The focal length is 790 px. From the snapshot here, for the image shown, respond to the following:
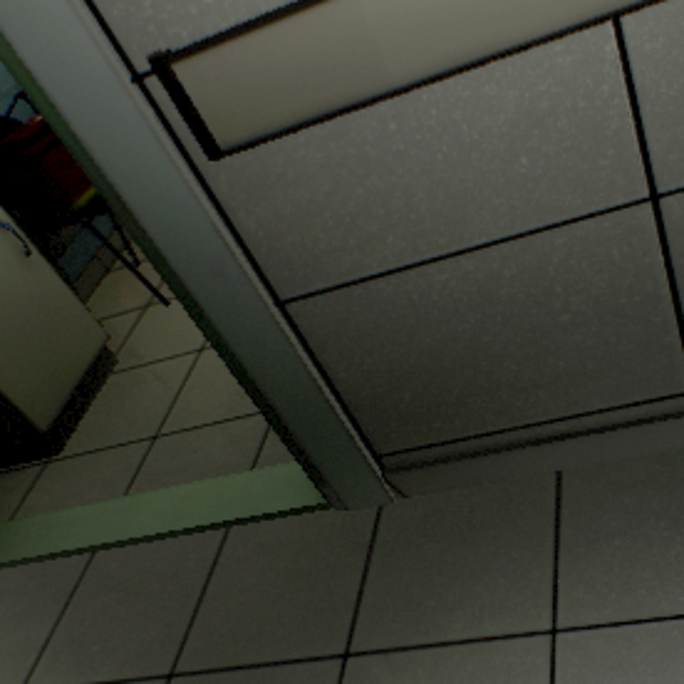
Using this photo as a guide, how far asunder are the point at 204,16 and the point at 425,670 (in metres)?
1.30

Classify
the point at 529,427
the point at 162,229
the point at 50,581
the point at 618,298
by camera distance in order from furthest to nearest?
the point at 50,581 → the point at 529,427 → the point at 162,229 → the point at 618,298

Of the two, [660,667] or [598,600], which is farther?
[598,600]

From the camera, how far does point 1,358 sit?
10.0 ft

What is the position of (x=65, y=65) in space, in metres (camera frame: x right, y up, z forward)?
(-0.45, 0.45, 1.58)

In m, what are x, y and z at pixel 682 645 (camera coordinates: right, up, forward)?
(0.66, -0.59, 1.38)

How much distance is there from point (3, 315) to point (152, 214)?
1632mm

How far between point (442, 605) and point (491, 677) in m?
0.24

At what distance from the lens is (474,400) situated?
1.86 meters

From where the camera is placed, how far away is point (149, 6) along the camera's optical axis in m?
1.51

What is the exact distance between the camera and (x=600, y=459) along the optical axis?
1859 millimetres

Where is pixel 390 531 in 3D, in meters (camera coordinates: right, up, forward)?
(0.13, -0.50, 2.03)

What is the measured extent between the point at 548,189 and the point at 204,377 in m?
1.92

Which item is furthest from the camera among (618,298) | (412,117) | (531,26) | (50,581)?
(50,581)

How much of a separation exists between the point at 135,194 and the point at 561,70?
0.84m

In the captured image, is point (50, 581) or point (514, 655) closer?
point (514, 655)

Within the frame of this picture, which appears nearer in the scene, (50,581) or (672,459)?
(672,459)

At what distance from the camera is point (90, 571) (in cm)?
251

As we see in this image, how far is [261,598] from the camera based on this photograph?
2.05 m

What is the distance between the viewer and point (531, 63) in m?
1.39

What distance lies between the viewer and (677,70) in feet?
4.38

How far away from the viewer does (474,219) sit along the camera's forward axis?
5.20 ft

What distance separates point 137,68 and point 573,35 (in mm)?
757
